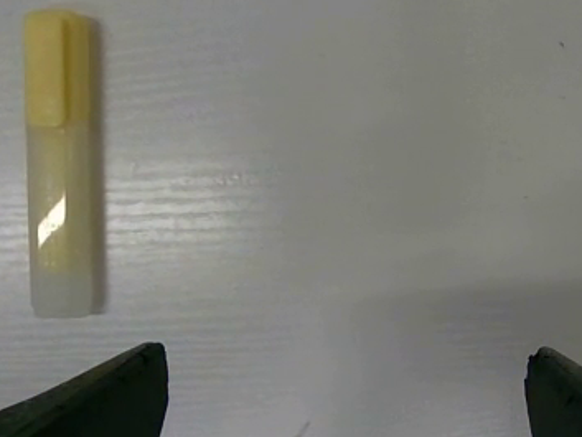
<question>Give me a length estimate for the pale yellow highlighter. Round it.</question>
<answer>The real-world length of the pale yellow highlighter comes to approximately 12 centimetres.</answer>
